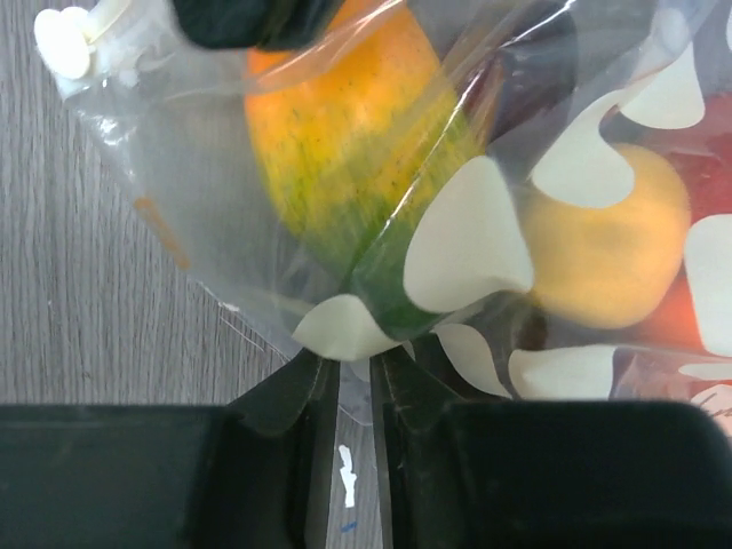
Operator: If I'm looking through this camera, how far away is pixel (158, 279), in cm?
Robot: roughly 17.1 centimeters
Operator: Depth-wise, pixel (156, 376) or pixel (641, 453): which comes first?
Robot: pixel (641, 453)
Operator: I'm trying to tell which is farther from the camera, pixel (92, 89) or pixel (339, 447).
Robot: pixel (339, 447)
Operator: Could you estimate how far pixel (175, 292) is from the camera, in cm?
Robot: roughly 17.3 centimeters
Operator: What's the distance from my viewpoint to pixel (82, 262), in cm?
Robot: roughly 16.6 centimeters
